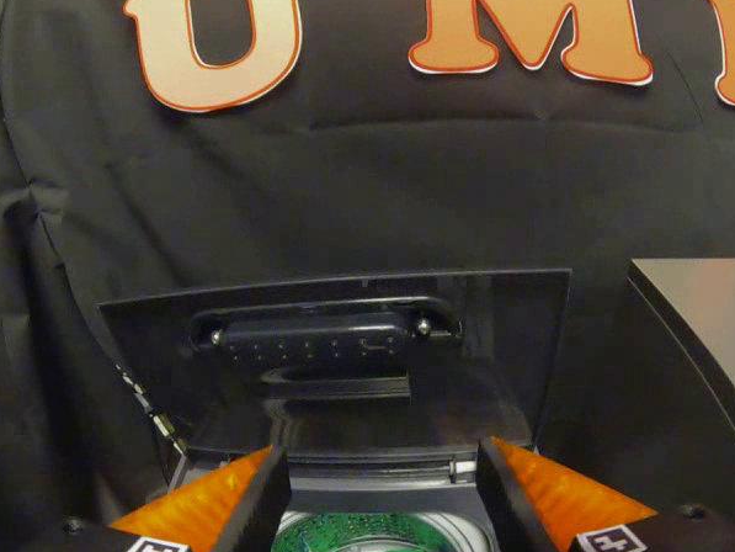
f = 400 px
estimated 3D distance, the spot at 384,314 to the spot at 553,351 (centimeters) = 13.7
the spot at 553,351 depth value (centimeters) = 28.4
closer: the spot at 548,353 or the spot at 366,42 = spot at 548,353
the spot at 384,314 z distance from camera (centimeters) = 27.5
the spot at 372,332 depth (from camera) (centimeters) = 27.2
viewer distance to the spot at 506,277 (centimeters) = 26.3
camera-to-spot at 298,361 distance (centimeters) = 29.5
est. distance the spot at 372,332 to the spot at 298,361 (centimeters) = 6.7
